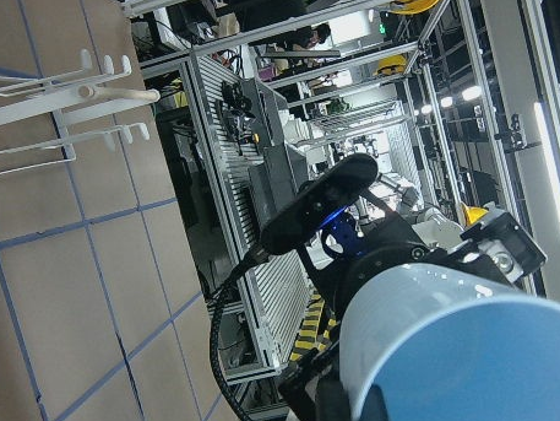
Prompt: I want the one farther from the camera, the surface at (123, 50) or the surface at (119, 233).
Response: The surface at (123, 50).

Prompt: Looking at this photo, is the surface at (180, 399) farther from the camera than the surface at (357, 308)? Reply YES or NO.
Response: YES.

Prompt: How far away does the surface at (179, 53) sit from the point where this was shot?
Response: Approximately 201.0 centimeters.

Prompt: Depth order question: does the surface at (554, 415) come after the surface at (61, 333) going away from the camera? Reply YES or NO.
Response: NO.

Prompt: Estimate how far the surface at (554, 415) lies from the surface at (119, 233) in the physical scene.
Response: Approximately 96.3 centimeters.

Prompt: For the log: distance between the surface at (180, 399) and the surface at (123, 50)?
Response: Approximately 78.1 centimeters.

